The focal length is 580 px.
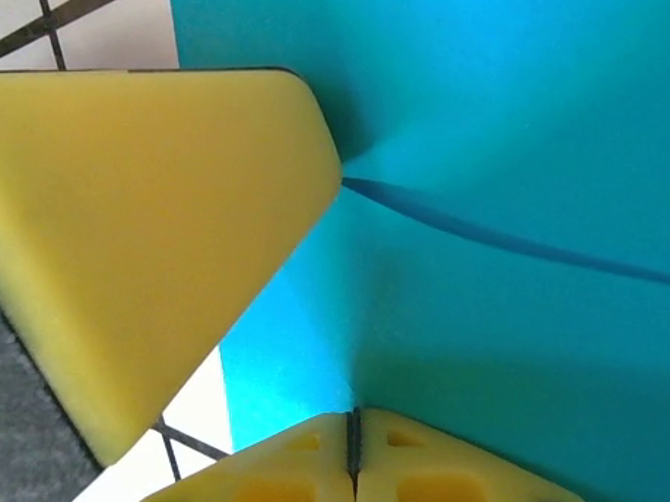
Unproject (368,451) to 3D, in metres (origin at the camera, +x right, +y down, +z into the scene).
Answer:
(0.004, 0.026, 0.076)

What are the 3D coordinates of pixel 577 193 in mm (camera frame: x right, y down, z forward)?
(26, -6, 60)

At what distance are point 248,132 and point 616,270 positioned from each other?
0.136 feet

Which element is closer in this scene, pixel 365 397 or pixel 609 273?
pixel 609 273

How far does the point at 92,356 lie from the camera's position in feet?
0.156

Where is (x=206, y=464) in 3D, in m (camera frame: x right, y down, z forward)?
(-0.031, 0.051, 0.141)

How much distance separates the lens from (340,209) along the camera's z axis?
83 mm

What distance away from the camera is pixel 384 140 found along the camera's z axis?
2.91 inches

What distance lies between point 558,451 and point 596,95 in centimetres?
4.3

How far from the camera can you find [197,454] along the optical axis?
0.142 m

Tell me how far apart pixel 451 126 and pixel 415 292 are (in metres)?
0.024

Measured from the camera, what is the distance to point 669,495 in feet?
0.210

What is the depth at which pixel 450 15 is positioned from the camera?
6.3 centimetres

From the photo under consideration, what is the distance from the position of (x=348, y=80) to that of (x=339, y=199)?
1.7 centimetres

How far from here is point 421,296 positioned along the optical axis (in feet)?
0.257

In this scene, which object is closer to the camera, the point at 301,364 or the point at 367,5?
the point at 367,5

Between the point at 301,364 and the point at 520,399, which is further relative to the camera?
the point at 301,364

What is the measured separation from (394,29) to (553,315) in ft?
0.126

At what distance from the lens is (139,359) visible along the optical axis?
50mm

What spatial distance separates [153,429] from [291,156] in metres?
0.115

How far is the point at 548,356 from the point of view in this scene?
0.068 m
